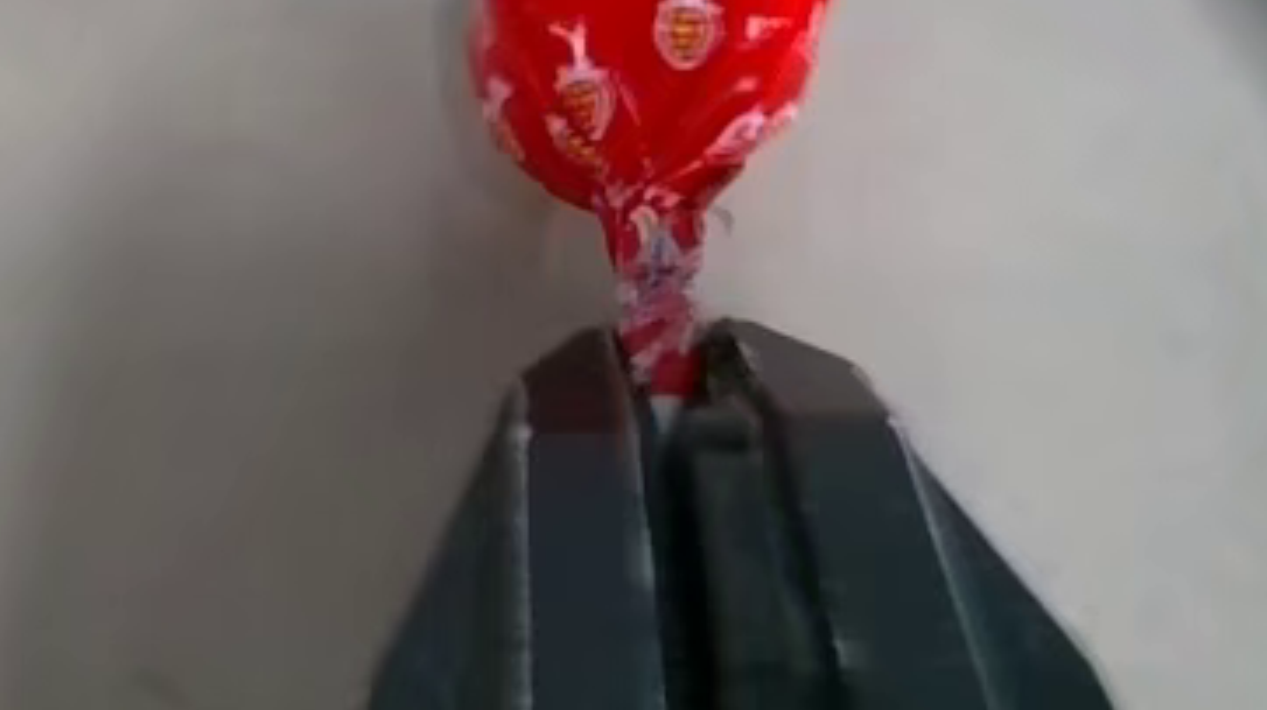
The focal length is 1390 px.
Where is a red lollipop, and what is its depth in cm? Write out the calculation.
Position in the image: (652, 5)
Opposite edges: (478, 26), (763, 141)
Span in pixels = √((763 − 478)² + (141 − 26)²) = 307 px
True span ≈ 2.3 cm
Depth = focal length × true span ÷ span in pixels = 1390 × 2.3 ÷ 307 = 10.4 cm
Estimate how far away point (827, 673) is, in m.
0.06
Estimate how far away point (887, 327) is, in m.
0.11
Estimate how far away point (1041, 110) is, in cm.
11.7
